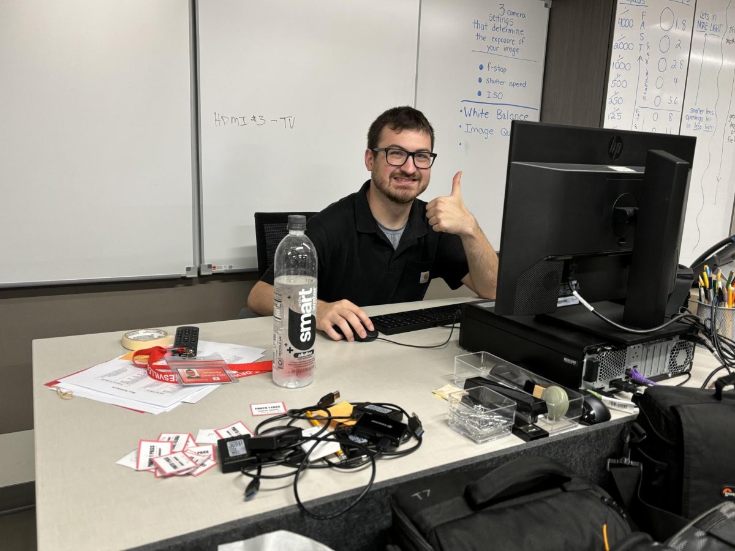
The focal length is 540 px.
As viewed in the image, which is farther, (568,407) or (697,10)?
(697,10)

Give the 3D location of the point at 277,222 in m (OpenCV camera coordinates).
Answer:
(-0.37, -0.21, 2.20)

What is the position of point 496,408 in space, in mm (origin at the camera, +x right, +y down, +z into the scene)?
(216, 223, 910)

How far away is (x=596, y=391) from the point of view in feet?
3.44

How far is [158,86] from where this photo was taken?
6.81 feet

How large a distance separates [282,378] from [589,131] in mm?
787

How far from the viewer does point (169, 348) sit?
1191 millimetres

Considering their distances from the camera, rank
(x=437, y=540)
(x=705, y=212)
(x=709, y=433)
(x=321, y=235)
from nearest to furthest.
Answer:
(x=437, y=540) → (x=709, y=433) → (x=321, y=235) → (x=705, y=212)

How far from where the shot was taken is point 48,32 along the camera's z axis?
189cm

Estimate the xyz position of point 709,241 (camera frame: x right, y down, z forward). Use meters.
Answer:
(2.25, -0.22, 3.56)

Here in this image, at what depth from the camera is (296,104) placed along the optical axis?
7.69 ft

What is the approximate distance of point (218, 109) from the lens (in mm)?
2188

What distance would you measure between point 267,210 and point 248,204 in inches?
3.4

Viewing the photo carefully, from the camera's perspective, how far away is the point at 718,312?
1295 millimetres

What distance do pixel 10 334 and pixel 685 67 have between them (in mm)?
3660

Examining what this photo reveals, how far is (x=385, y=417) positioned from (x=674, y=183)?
71 centimetres

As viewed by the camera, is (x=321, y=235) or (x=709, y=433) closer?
(x=709, y=433)

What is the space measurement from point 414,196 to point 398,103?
3.29ft

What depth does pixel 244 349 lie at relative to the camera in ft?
4.02

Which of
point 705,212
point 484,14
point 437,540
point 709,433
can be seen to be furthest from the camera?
point 705,212

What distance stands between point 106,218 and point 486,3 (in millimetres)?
2070

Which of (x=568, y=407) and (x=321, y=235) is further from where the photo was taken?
(x=321, y=235)

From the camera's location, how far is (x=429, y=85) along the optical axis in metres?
2.66
